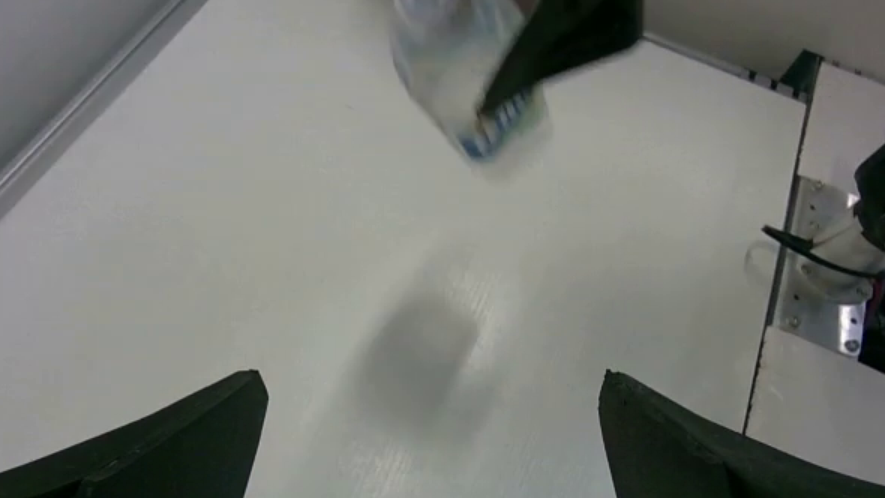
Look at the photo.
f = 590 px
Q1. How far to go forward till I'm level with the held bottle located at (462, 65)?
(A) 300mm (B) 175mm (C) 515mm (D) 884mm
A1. (B)

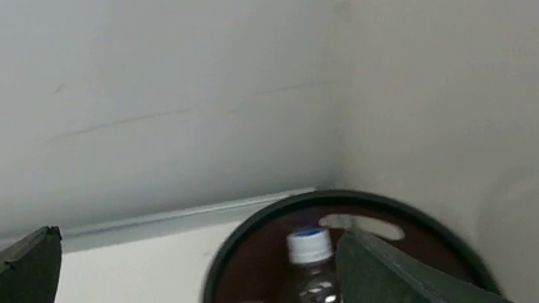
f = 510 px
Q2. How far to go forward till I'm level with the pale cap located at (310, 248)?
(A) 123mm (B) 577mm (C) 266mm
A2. (A)

